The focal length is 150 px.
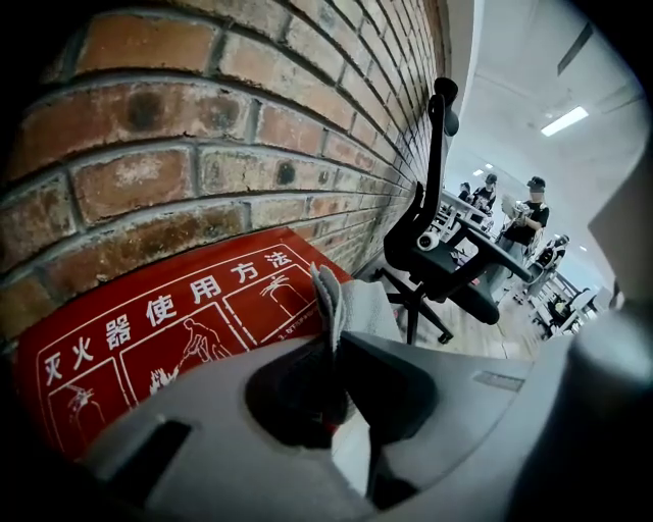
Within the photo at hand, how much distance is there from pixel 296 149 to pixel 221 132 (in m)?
0.105

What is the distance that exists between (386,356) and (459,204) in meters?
1.401

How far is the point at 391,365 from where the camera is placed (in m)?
0.063

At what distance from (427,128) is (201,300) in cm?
116.5

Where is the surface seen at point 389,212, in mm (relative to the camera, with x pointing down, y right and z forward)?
(-280, 363, 873)

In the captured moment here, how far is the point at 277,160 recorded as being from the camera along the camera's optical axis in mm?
176

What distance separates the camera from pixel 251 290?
0.120m

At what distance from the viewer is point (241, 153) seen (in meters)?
0.135

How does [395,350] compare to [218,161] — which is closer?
[395,350]

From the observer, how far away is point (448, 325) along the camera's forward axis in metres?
0.899

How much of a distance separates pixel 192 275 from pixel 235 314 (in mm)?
56

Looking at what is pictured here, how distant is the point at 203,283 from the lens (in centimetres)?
10.5

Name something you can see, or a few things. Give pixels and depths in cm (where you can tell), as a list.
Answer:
- chair [449,255]: 66.9 cm
- red box [153,335]
- cloth [351,305]

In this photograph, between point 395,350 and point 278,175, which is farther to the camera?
point 278,175

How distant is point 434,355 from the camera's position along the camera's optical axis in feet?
0.198

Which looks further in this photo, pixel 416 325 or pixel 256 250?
pixel 416 325

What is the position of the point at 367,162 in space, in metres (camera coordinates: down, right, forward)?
(-0.254, 0.102, 0.362)

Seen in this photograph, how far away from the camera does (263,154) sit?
0.514 ft
